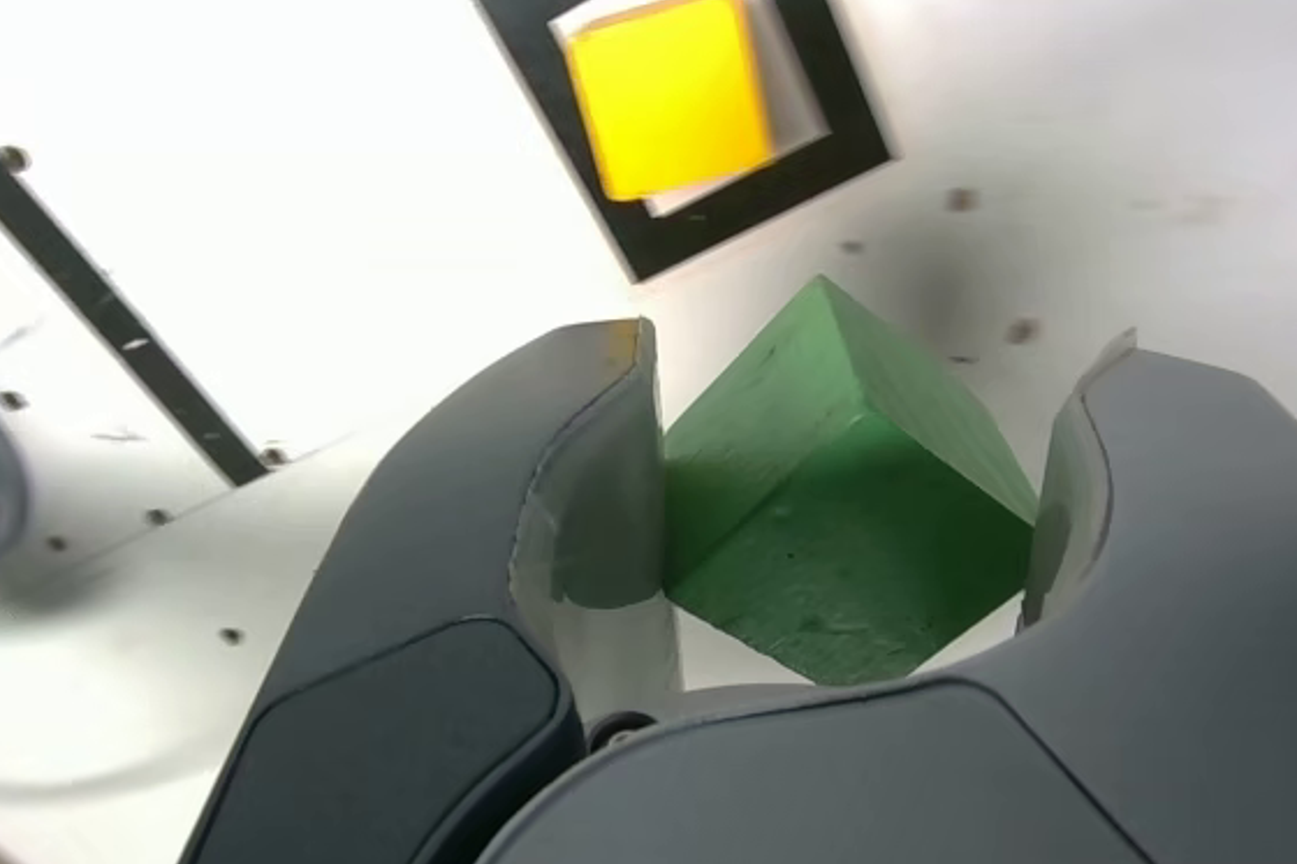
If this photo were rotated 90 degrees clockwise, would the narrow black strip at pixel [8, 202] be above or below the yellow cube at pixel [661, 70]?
Above

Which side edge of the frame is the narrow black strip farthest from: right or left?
Right

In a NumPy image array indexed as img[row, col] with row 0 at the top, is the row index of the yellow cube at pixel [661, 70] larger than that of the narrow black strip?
No

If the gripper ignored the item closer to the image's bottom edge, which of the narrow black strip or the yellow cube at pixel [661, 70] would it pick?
The yellow cube

